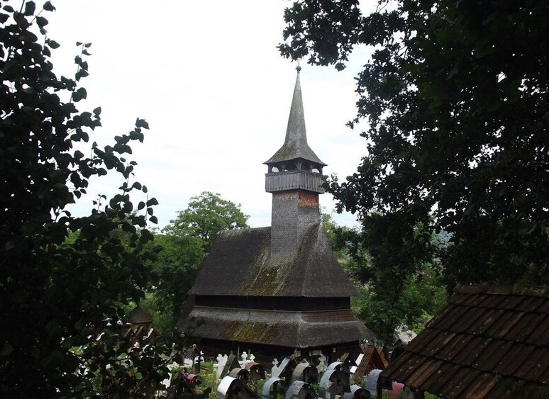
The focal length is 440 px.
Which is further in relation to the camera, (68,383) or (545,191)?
(545,191)

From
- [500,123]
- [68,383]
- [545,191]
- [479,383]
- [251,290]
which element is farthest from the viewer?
[251,290]

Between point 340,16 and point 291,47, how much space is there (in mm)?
1231

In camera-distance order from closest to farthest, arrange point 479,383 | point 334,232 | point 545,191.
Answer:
1. point 479,383
2. point 545,191
3. point 334,232

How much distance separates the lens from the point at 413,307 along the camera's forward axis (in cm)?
2813

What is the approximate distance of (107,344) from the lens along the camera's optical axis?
2.36 metres

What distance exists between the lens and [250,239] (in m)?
32.1

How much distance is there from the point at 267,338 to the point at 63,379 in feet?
75.7

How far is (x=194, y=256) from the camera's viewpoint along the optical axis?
121 ft

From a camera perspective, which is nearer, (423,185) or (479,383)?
(479,383)

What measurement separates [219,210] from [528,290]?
38.5 metres

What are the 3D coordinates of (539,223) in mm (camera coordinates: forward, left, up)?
(5669, -3401, -310)

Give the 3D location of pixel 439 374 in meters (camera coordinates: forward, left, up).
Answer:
(4.76, -1.78, -1.89)

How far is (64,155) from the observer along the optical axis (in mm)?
2599

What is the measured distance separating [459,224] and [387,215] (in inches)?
79.4

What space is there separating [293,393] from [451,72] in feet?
35.4

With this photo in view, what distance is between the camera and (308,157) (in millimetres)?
30029

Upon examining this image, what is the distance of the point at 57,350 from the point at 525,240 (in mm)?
6705

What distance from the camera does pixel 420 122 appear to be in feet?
29.5

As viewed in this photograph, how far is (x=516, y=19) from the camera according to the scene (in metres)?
2.35

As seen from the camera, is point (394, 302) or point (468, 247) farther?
point (394, 302)

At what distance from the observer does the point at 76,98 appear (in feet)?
8.87

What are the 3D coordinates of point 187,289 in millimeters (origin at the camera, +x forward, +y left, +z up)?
(36131, 7101, -7367)
